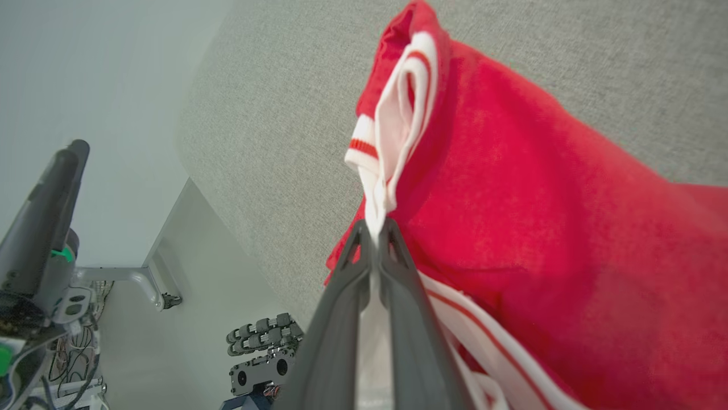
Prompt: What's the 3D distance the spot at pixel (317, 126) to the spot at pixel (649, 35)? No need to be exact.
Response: Approx. 20cm

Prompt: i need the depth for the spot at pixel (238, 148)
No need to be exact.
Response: Approx. 28cm

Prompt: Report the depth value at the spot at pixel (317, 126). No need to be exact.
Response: Approx. 23cm

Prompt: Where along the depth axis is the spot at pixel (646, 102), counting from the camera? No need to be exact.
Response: Approx. 12cm

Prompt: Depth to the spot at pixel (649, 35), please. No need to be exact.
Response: Approx. 13cm

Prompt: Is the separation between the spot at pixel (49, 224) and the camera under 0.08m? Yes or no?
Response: No

